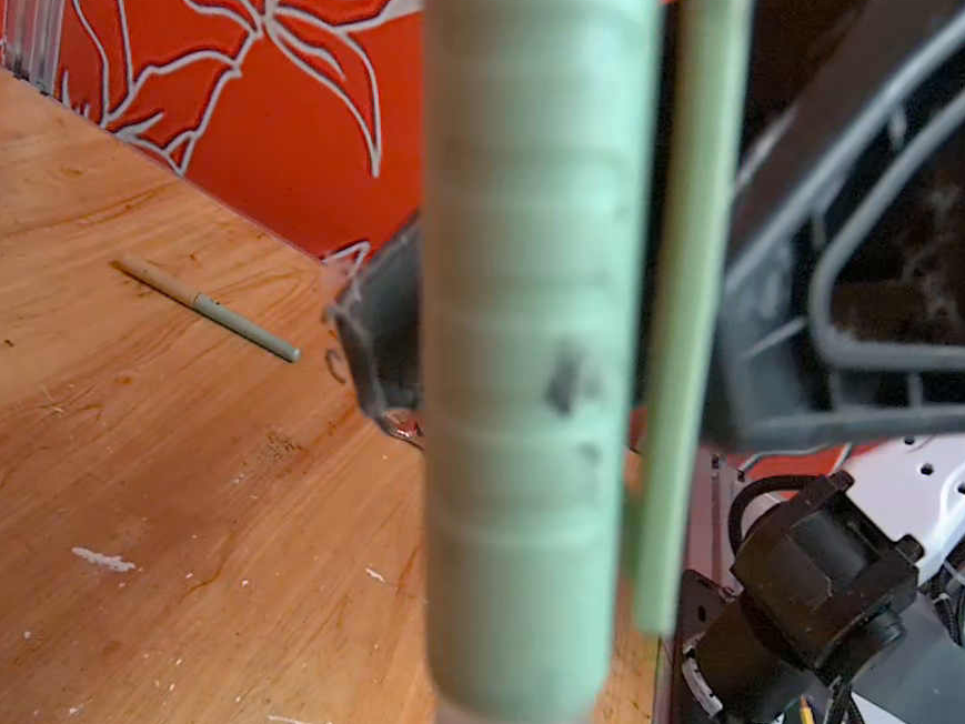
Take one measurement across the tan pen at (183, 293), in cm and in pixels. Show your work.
True size: about 14.5 cm
Edge pixels: (117, 258), (299, 356)
Size in the image = sqrt((299 - 117)^2 + (356 - 258)^2) = 207 px
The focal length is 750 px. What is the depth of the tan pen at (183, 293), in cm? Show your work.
Distance from the camera = focal length * true size / size in the image = 750 * 14.5 / 207 = 52.5 cm
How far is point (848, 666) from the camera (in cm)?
39.6
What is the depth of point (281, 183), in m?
0.747
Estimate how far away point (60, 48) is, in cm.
74.5
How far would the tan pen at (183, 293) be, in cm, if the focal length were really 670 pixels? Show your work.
Distance from the camera = focal length * true size / size in the image = 670 * 14.5 / 207 = 46.9 cm
